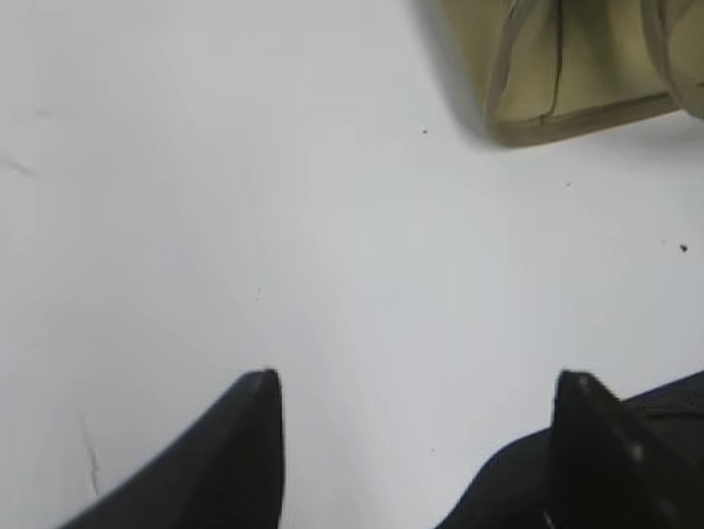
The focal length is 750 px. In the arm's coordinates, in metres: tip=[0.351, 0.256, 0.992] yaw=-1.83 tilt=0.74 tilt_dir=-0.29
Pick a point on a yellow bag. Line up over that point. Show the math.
Yellow bag: at (601, 9)
Spot straight below the gripper: (394, 497)
Error right in the picture ≈ 0.093 m
Error up in the picture ≈ 0.215 m
Picture right, in the arm's axes = (cos(yaw), sin(yaw)) = (cos(-1.83), sin(-1.83)) = (-0.256, -0.967)
Picture up, in the arm's axes = (-sin(yaw), cos(yaw)) = (0.967, -0.256)
Move = error right · picture right + error up · picture up = 0.093 · (-0.256, -0.967) + 0.215 · (0.967, -0.256) = (0.184, -0.145) m
Goal = tip + move = (0.351, 0.256) + (0.184, -0.145) = (0.535, 0.111) m
Distance to move = √(0.184² + (-0.145)²) = 0.234 m
Lined up before moving (within 0.02 m)? 0.234 ≥ 0.02, so no
